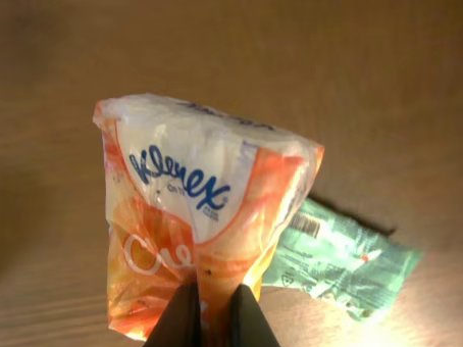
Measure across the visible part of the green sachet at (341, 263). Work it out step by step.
Real size ≈ 6.6 cm
Edges: (325, 299), (360, 225)
Apparent size = sqrt((360 - 325)^2 + (299 - 225)^2) = 82 px
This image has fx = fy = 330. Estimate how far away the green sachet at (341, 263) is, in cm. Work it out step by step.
Depth = focal length * real size / apparent size = 330 * 6.6 / 82 = 26.6 cm
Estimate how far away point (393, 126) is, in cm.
27.7
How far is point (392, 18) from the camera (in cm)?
26.5
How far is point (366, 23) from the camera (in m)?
0.265
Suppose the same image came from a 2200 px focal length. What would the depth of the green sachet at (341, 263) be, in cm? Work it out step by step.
Depth = focal length * real size / apparent size = 2200 * 6.6 / 82 = 177.1 cm
